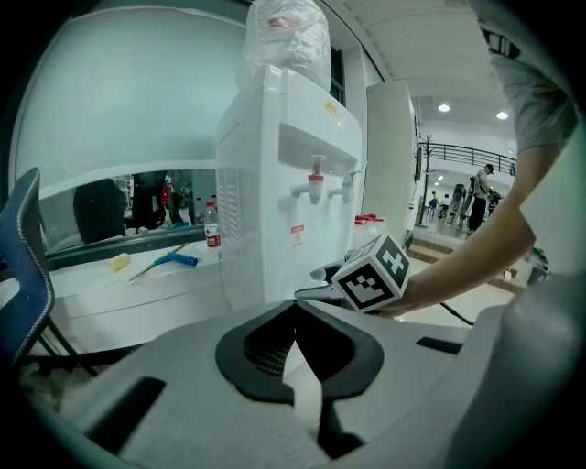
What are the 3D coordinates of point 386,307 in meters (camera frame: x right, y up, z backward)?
(0.157, -0.124, -0.187)

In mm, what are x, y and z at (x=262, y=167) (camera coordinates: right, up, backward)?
(-38, 83, -162)

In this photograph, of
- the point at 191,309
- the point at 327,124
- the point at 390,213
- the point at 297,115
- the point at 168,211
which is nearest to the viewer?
the point at 297,115

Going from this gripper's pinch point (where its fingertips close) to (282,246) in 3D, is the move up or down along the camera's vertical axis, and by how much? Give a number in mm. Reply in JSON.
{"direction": "up", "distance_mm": 27}

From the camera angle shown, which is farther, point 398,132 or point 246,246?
point 398,132

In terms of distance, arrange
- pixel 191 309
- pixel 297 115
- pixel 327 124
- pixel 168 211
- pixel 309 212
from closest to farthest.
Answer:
pixel 297 115
pixel 327 124
pixel 309 212
pixel 191 309
pixel 168 211

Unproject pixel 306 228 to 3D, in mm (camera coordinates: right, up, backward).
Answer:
(29, 9, -288)

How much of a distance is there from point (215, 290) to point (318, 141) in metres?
0.600

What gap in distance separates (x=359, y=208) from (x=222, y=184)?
1.310 meters

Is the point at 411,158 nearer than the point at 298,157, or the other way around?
the point at 298,157

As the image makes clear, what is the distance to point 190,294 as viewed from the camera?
0.432 m

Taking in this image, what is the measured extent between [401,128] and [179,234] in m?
1.819

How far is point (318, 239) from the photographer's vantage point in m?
0.322

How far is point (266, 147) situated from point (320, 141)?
0.114 m

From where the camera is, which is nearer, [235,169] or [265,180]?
[265,180]

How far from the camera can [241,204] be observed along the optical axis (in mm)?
225

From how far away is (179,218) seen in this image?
85.7cm

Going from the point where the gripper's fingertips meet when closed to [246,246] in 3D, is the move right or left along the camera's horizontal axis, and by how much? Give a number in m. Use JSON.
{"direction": "left", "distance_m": 0.088}

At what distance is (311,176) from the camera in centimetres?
20.5

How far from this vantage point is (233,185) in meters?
0.243

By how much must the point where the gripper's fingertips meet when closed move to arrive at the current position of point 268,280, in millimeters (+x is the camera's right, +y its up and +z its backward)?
(-47, -24, -104)

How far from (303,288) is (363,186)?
50.43 inches

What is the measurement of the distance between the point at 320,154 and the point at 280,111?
130mm

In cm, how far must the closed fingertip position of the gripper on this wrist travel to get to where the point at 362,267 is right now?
8.0

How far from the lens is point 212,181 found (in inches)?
37.03

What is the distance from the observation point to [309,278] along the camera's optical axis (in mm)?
329

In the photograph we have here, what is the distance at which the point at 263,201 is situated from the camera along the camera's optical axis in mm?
176
